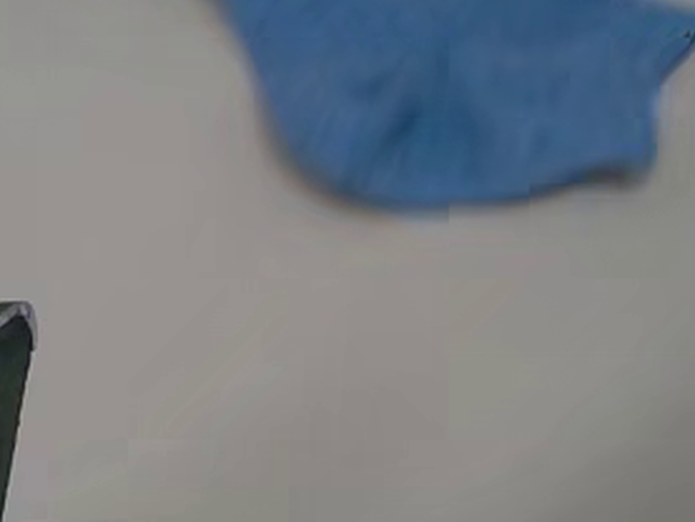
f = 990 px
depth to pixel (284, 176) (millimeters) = 212
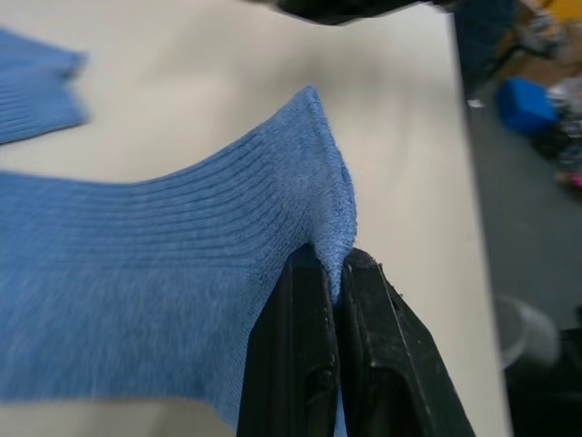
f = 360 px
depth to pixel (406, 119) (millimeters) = 279
